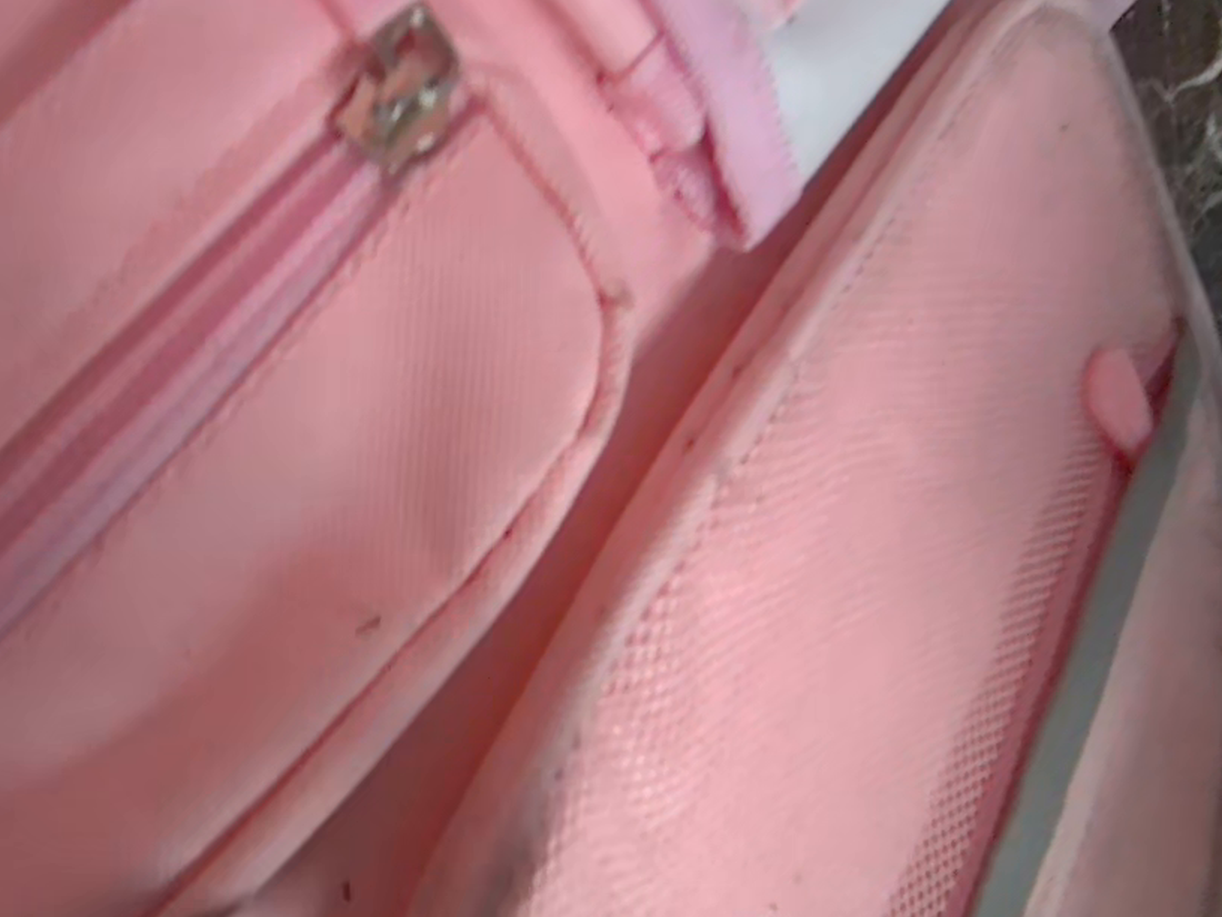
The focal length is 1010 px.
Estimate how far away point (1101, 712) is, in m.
0.175
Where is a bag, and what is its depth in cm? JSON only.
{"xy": [137, 209], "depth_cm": 9.8}
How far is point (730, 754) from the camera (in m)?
0.128
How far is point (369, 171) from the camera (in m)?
0.106
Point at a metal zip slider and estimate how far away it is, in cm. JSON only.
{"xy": [396, 116], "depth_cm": 10.7}
